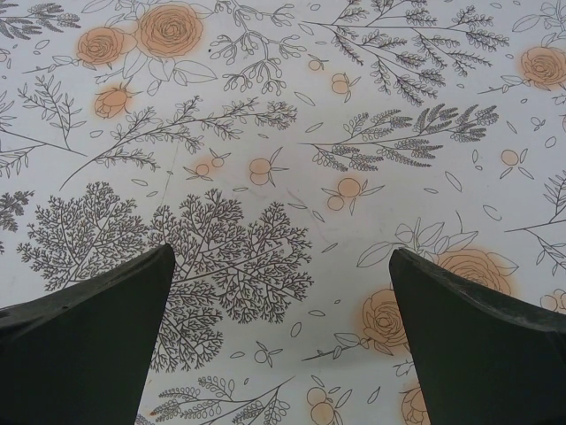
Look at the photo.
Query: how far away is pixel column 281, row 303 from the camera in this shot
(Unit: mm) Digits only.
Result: 166
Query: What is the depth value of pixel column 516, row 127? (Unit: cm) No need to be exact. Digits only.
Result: 19
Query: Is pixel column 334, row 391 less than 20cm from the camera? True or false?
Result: True.
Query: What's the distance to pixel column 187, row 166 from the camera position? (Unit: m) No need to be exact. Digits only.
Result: 0.18
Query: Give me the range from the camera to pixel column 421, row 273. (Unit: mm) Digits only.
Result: 116
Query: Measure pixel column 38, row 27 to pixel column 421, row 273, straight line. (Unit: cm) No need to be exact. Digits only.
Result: 25
